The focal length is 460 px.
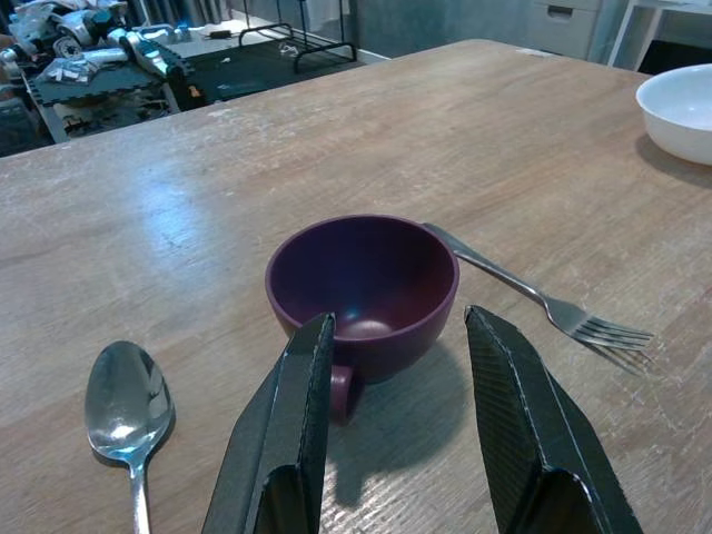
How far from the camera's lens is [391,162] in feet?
1.512

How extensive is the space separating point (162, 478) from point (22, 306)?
0.187 meters

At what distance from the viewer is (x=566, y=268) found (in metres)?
0.321

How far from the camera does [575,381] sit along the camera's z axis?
24.6 centimetres

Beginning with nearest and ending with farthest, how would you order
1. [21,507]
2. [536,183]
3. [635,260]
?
[21,507] < [635,260] < [536,183]

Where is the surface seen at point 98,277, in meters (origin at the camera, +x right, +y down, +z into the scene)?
(-0.194, 0.010, 0.336)

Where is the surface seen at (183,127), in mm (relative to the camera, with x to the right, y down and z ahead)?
(-220, -172, 565)

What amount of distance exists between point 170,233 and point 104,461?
0.202 m

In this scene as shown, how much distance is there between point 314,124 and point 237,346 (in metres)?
0.355

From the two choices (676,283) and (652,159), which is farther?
(652,159)

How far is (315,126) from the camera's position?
54.6 cm

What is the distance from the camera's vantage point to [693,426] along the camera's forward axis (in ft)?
0.725

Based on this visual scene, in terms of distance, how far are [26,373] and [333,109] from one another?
1.470 feet

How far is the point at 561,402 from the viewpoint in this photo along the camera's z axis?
7.6cm

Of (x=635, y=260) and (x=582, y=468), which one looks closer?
(x=582, y=468)

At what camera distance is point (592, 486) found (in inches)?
2.44

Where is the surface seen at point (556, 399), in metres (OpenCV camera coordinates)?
(0.034, 0.023, 0.076)

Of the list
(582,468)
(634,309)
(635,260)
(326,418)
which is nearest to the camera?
(582,468)

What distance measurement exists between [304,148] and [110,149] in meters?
0.227

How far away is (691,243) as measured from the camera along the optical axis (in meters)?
0.337

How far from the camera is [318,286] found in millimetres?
266

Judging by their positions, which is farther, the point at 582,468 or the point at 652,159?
the point at 652,159

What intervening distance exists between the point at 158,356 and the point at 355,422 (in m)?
0.129
